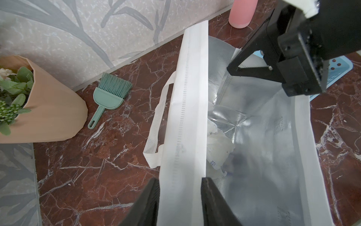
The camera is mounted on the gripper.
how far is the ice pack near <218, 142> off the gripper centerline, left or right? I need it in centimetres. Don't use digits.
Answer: right: ten centimetres
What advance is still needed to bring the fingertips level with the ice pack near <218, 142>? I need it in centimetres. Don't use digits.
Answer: twenty centimetres
